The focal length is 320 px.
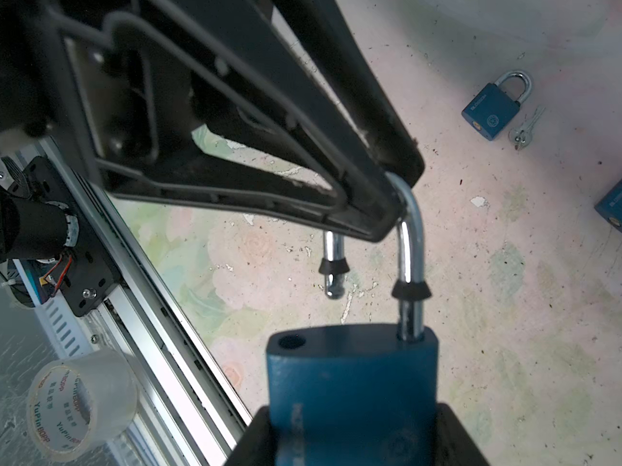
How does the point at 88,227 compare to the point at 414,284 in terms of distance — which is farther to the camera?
the point at 88,227

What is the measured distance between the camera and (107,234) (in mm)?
419

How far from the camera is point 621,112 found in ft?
0.85

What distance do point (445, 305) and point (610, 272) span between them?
0.462 feet

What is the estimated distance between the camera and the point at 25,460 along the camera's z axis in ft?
1.42

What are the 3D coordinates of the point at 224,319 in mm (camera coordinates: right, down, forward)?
(-90, 89, 365)

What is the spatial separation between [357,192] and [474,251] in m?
0.25

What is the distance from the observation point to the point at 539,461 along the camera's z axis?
256 millimetres

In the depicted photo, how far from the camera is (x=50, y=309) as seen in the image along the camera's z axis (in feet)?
1.45

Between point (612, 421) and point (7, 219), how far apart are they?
583mm

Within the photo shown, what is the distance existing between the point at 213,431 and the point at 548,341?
0.34 m

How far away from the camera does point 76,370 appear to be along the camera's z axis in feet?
1.19

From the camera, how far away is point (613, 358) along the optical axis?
244 mm

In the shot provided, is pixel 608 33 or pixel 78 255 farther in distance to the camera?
pixel 78 255

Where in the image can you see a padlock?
(354, 409)

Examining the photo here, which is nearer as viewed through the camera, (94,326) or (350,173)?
(350,173)

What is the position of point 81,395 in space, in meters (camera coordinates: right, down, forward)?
(-0.255, 0.173, 0.401)

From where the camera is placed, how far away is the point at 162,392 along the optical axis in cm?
38.1

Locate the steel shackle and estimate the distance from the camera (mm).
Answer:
[411,244], 81 mm
